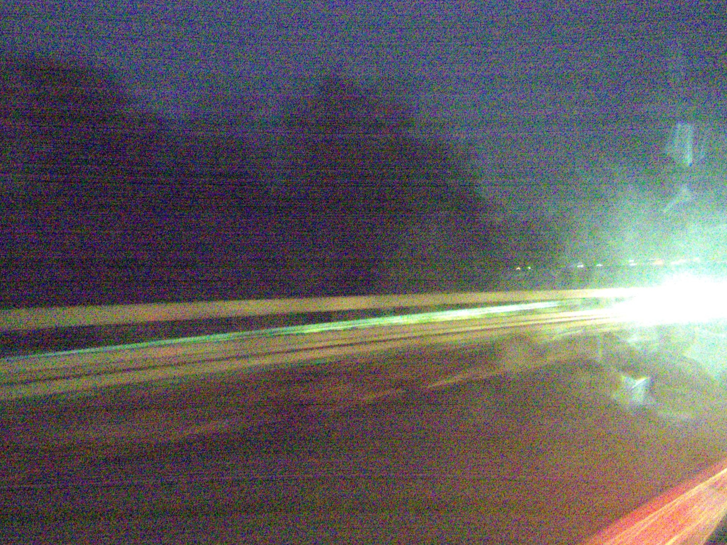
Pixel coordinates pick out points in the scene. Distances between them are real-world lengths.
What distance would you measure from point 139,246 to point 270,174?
40.9 feet

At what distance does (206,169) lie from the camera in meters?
39.5

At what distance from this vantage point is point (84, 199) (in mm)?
28940

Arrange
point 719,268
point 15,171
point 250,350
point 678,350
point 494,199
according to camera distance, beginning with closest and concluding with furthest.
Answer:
point 678,350 → point 250,350 → point 719,268 → point 15,171 → point 494,199

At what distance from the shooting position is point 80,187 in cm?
2870

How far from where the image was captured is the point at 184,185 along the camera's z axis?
46063mm

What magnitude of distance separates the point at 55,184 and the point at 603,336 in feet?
99.6

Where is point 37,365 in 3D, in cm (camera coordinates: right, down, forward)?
(-1213, 333, 1795)

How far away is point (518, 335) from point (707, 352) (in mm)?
3517

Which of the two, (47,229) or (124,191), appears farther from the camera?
(124,191)

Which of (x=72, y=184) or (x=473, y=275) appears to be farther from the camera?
(x=473, y=275)

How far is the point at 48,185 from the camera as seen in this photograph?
86.7ft

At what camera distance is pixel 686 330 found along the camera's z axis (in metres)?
9.99

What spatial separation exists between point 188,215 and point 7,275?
11150mm

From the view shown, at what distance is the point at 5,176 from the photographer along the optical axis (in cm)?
2663

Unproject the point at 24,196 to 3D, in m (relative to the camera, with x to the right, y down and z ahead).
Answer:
(-19.16, -4.15, 27.20)

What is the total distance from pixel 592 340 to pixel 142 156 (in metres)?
29.5

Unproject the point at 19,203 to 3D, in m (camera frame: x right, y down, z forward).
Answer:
(-19.24, -3.72, 26.97)

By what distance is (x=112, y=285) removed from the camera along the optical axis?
42317 millimetres

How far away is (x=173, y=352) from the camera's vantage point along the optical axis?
1912 centimetres

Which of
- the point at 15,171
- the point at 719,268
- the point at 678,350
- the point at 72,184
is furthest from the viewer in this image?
the point at 72,184

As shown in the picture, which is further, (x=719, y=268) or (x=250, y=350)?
(x=719, y=268)

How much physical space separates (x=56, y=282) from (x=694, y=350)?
34.8 m
